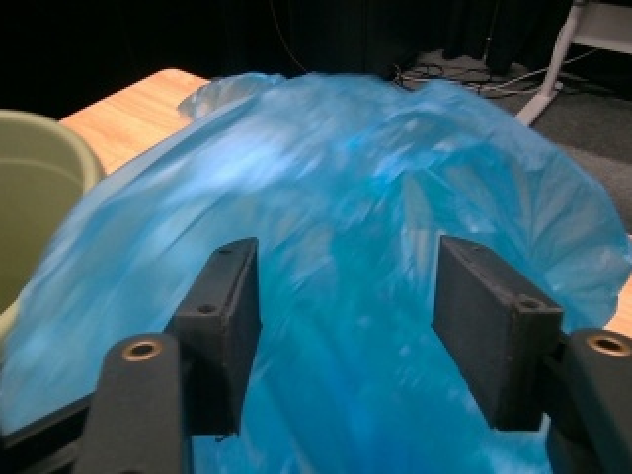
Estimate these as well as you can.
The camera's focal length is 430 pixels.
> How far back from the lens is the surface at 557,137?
About 163.6 centimeters.
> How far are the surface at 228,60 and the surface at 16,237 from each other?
About 158.3 centimeters.
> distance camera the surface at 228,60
About 169.8 centimeters.
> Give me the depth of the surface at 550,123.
About 170.0 centimeters.
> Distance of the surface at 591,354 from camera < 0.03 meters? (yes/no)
No.
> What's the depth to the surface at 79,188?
About 24.1 centimeters.
